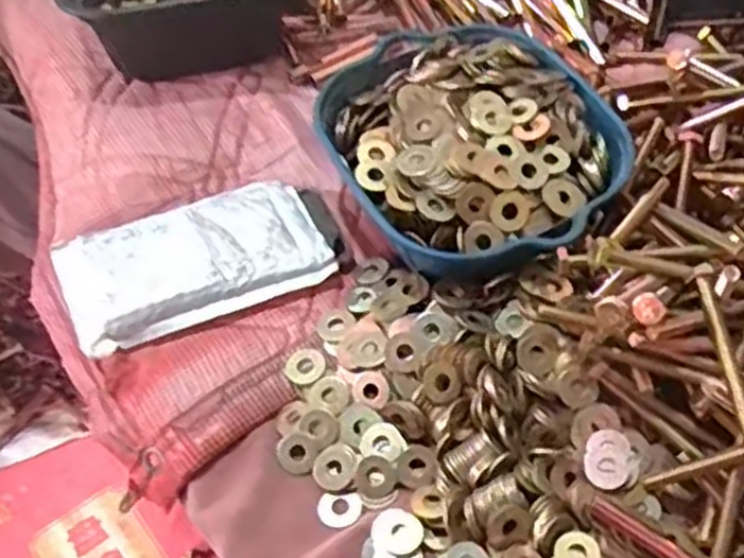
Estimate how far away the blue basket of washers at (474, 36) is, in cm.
57.2
